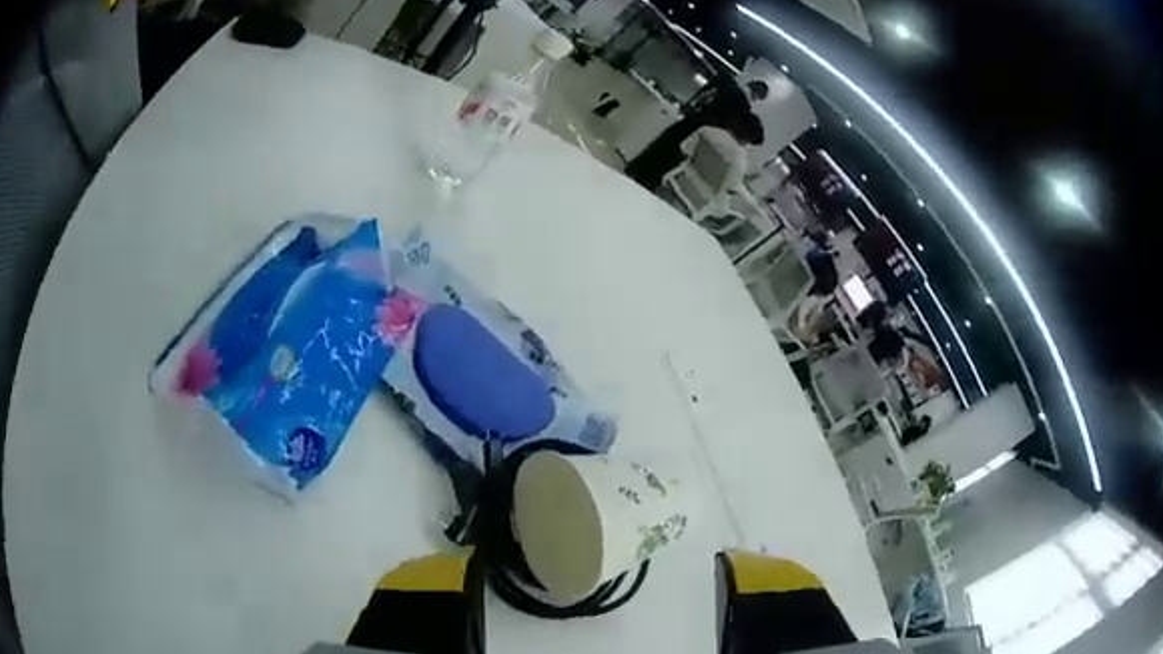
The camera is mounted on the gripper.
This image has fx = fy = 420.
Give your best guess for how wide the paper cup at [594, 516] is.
about 3in
